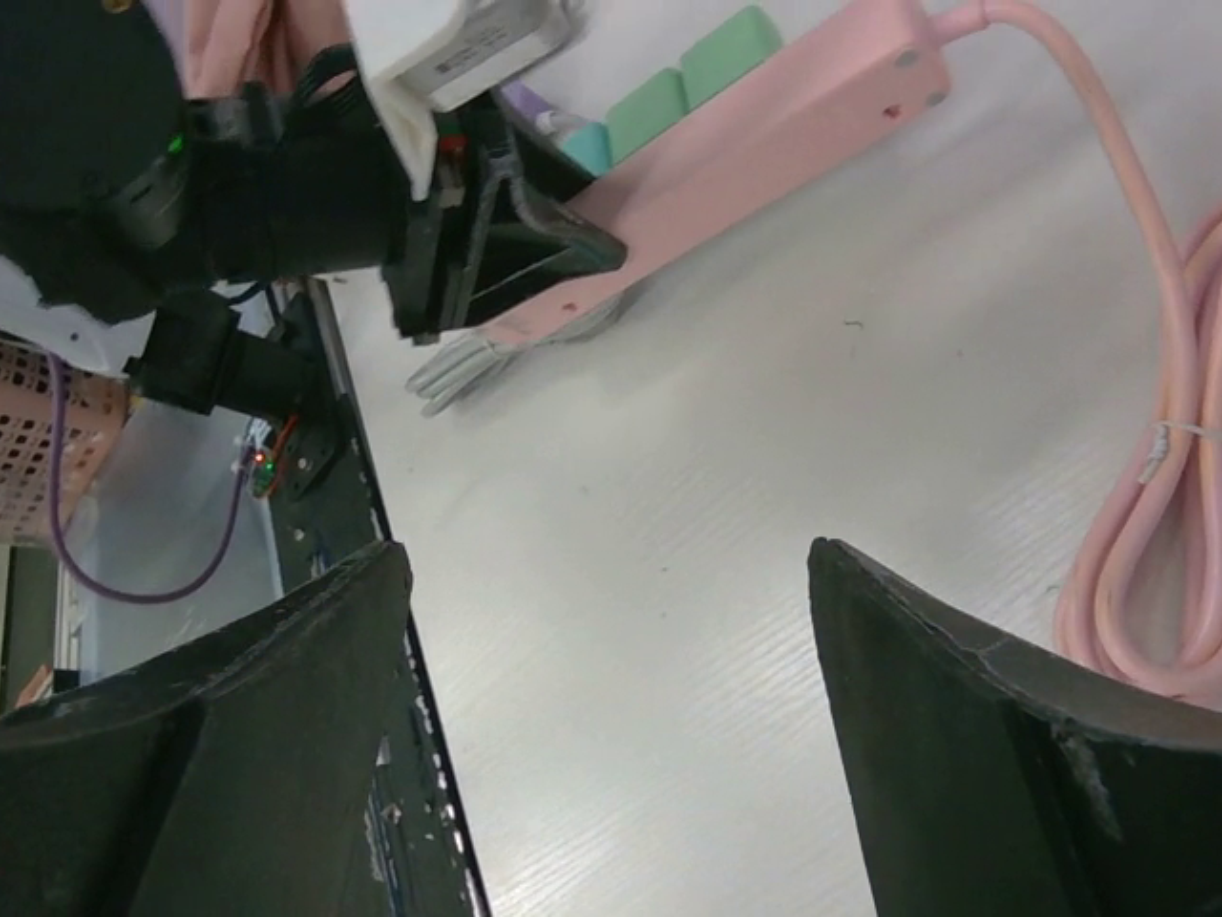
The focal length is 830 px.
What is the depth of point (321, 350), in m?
0.658
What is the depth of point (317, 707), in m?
0.104
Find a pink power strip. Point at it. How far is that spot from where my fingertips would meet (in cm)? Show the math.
Where the fingertips would meet: at (603, 554), depth ≈ 15.0 cm
Pink power strip: at (856, 77), depth ≈ 27.3 cm
Forward = object depth - fingertip depth = 27.3 - 15.0 = 12.3 cm
Right of the fingertips ≈ 8.3 cm
Down from the fingertips ≈ -14.5 cm
Distance = √(forward² + right² + down²) = √(12.3² + 8.3² + (-14.5)²) = 20.7 cm
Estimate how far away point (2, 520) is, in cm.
95.4
